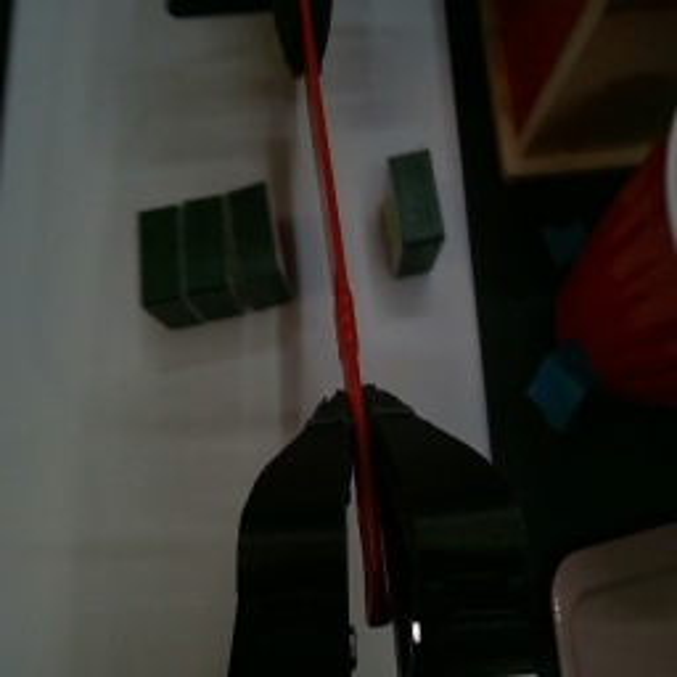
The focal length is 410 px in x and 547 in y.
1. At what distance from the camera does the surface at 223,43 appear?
28.6 cm
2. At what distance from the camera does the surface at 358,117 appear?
27.1 cm
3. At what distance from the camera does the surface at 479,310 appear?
24.2 cm
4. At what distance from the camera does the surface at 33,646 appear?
21.1 cm
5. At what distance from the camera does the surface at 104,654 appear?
21.0 cm
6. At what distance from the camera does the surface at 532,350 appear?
23.7 cm
